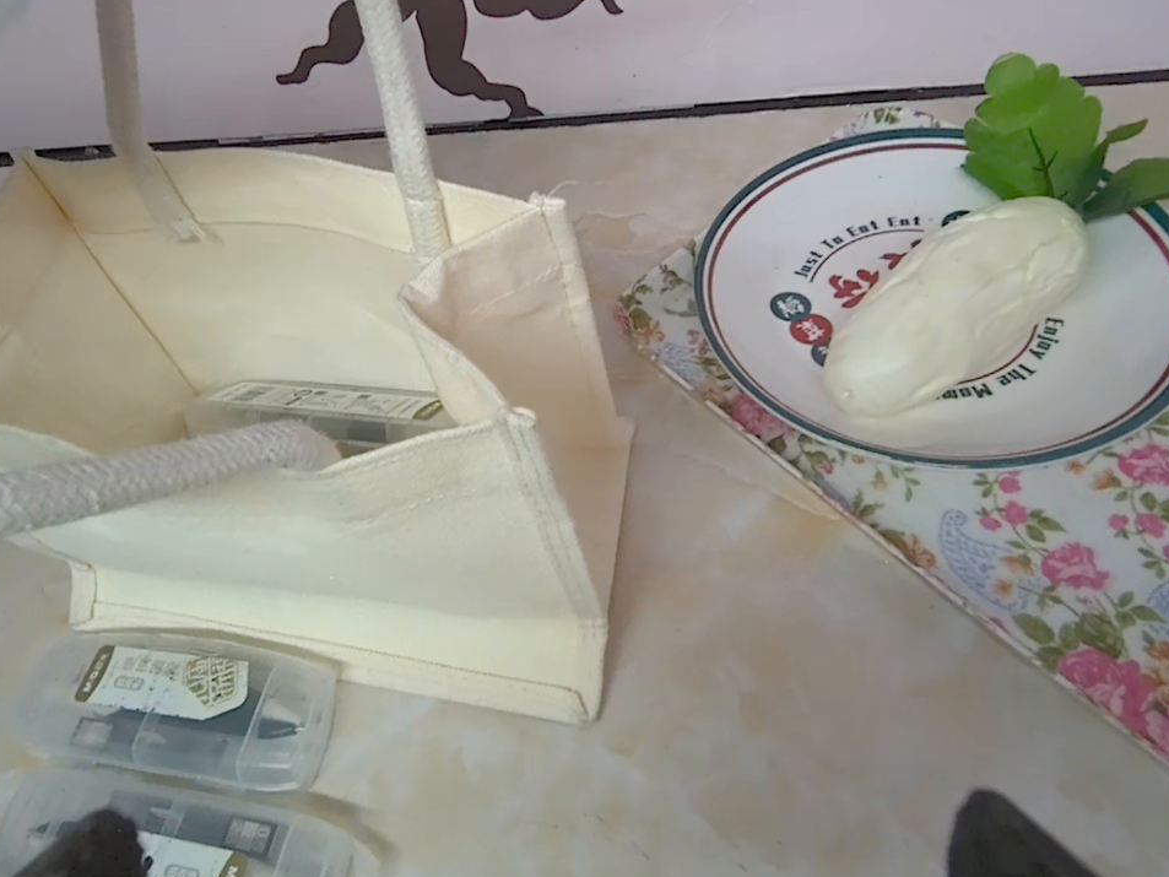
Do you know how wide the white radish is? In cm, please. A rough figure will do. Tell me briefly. Maybe 5 centimetres.
